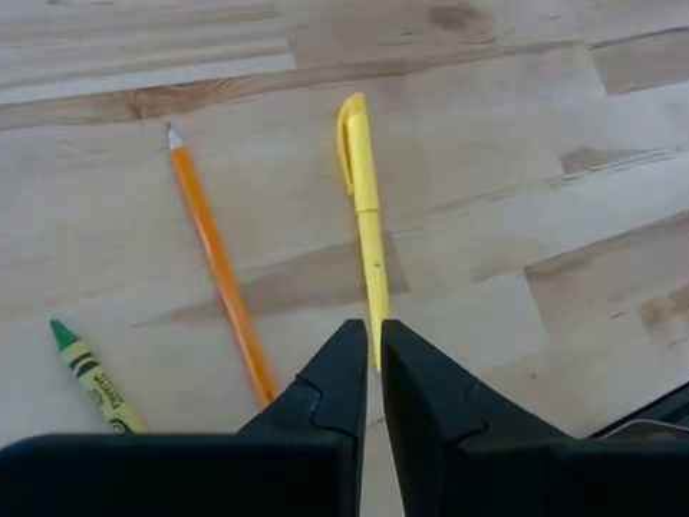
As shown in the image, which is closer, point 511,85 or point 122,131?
point 122,131

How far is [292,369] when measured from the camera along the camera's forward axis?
0.674 feet

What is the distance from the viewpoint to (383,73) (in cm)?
25.7

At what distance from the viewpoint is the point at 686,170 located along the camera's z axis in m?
0.32

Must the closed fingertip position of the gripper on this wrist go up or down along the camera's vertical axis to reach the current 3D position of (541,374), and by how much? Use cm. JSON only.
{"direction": "down", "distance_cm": 4.1}

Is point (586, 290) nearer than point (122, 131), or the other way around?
point (122, 131)

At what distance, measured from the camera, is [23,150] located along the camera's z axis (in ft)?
0.62

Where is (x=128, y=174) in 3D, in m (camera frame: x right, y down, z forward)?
(-0.095, -0.037, 0.201)

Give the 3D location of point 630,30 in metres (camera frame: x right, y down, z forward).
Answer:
(0.205, -0.163, 0.335)

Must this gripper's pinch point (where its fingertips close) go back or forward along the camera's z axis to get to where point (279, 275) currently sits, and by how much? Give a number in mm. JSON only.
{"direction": "forward", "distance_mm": 104}

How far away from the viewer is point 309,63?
0.798 feet

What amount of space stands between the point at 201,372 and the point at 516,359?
0.517 feet

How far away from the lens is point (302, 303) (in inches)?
8.41

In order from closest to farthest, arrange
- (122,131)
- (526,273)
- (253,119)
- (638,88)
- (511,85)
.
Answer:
(122,131) < (253,119) < (526,273) < (511,85) < (638,88)

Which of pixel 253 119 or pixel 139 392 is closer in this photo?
pixel 139 392

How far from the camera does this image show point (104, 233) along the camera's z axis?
0.19 meters

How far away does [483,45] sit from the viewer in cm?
28.5

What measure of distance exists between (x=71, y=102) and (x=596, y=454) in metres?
0.23

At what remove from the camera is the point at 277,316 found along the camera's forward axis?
209mm

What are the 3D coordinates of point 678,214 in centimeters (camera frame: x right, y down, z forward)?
(21.9, -2.9, 30.8)

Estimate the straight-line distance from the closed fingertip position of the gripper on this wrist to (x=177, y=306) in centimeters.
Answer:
11.7

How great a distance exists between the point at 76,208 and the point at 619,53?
0.35 metres

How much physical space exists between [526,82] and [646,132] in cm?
9.8

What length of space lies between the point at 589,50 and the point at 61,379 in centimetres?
36.0

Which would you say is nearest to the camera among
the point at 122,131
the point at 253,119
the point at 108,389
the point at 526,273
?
the point at 108,389

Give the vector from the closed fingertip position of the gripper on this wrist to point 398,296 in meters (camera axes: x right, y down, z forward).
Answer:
(0.019, -0.001, 0.120)

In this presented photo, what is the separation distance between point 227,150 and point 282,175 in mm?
28
